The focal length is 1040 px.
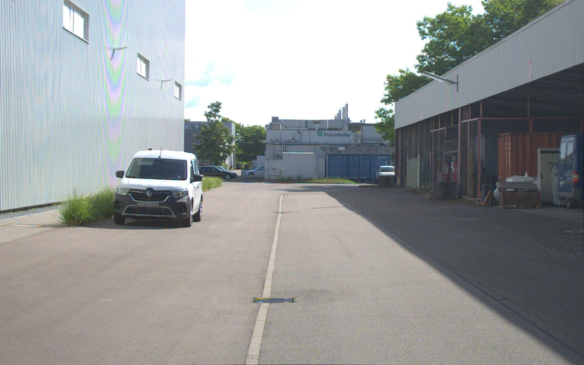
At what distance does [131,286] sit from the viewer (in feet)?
43.0

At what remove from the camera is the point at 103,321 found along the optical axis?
1013 centimetres

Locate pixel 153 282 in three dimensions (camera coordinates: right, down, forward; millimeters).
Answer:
(-1804, 1355, 13774)

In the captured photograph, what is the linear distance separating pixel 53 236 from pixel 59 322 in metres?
10.7

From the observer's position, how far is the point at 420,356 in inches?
331

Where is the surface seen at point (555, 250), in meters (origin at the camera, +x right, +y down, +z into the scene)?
(4.57, 1.22, 17.97)

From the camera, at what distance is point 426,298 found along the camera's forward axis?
11832mm

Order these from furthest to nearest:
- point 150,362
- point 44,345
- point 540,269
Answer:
point 540,269
point 44,345
point 150,362

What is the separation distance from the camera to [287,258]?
17.7 meters

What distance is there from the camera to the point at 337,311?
439 inches

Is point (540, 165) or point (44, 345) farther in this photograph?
point (540, 165)

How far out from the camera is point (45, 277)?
13505 millimetres

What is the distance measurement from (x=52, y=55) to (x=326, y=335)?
22.4 meters

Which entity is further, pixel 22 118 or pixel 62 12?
pixel 62 12

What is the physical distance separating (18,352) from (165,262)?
787 centimetres

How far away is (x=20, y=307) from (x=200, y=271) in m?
4.41

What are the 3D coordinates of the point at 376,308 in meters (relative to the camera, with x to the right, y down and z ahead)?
(0.93, 1.39, 11.26)

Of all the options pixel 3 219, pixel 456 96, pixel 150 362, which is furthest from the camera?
pixel 456 96

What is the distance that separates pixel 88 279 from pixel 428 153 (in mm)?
47935

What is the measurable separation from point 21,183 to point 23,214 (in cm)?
113

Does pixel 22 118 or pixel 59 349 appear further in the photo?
pixel 22 118

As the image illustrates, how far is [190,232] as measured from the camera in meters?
22.6

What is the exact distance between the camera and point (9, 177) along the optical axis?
25.7 m
